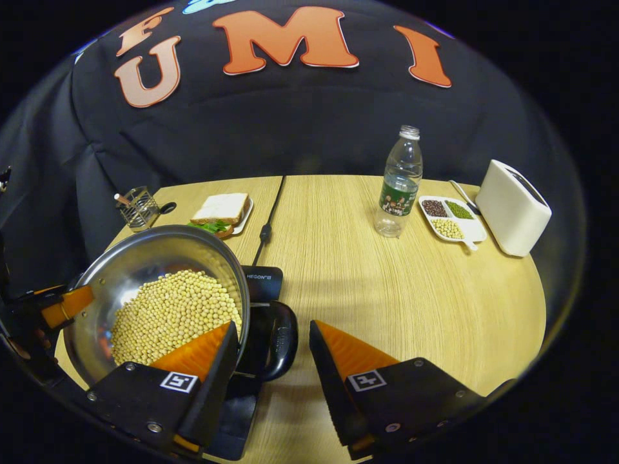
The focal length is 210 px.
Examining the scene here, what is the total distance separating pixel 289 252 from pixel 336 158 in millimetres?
355

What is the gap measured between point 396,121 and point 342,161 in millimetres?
208

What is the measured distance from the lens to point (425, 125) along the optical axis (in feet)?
1.44

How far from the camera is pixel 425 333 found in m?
0.19

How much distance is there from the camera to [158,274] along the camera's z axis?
0.700ft

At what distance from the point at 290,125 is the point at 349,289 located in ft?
1.50

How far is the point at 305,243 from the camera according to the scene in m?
0.32

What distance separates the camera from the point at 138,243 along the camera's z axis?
19.6 cm

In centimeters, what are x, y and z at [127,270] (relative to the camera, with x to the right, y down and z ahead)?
(-24.0, 6.0, 19.3)

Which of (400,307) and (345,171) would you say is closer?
(400,307)

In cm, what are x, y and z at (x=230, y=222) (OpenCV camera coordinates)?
(-13.8, -2.1, 34.3)

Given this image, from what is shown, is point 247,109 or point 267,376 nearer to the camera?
point 267,376

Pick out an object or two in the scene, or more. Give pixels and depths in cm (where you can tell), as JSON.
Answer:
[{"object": "steel pot", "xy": [148, 258], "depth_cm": 20.6}, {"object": "water bottle", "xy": [400, 183]}, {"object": "plate", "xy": [243, 221], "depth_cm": 36.8}, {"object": "black cable", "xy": [271, 213]}, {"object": "black induction cooktop", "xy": [263, 282]}, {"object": "white toaster", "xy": [512, 206]}]

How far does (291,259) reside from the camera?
0.30 metres

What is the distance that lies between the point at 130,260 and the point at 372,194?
45.9 cm

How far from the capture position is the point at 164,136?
1.501ft

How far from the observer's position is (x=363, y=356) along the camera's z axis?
8.9cm

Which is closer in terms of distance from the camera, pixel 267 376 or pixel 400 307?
pixel 267 376
